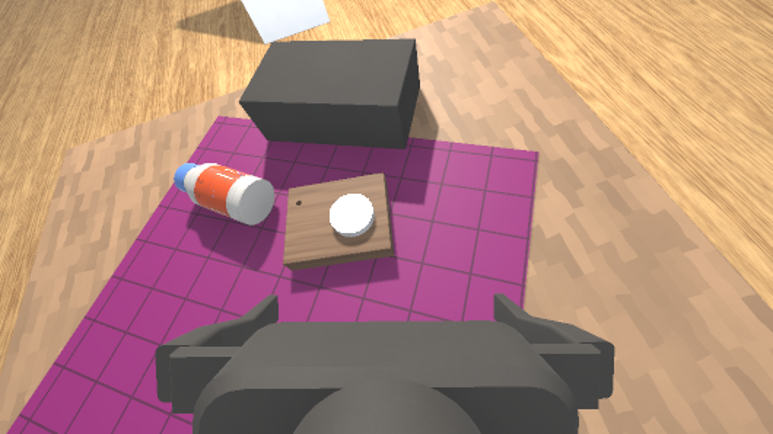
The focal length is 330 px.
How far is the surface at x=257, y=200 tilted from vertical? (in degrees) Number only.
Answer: 0
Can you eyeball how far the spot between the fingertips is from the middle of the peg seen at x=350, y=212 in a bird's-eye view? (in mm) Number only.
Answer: 103
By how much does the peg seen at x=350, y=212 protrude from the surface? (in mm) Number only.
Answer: 8
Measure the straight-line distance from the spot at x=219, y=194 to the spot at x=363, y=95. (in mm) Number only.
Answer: 156
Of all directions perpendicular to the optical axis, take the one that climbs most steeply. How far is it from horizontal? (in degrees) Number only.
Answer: 29
